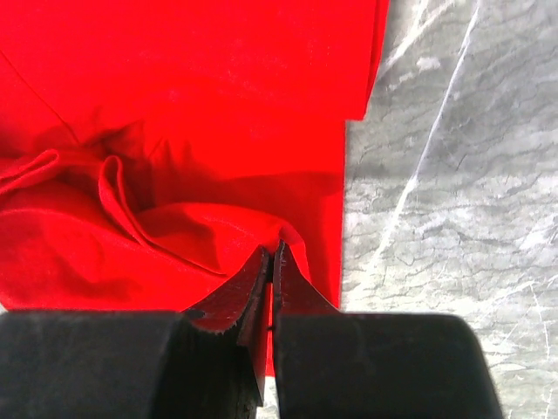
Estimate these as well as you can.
The z-distance from the camera to the surface at column 343, row 106 is 0.147m.
The distance from the camera to the surface at column 537, row 154 is 0.150m.
Of the two, the surface at column 311, row 71 and the surface at column 104, row 161, the one nearest the camera is the surface at column 311, row 71.
